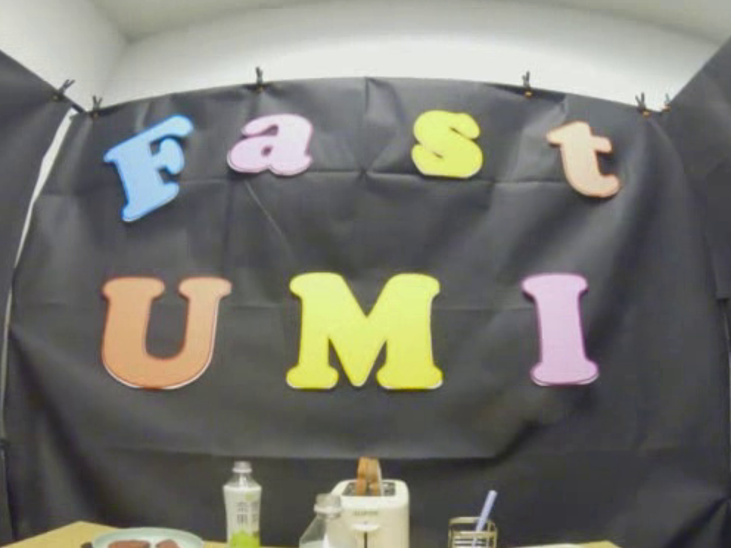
The front-to-back separation from the white toaster located at (376, 531) back to pixel (174, 338) is 45.2 centimeters.
The distance between the lens and pixel (108, 430) is 91.3 centimeters.
From the camera's viewpoint, the closer of pixel (453, 401) and pixel (385, 202) is pixel (453, 401).
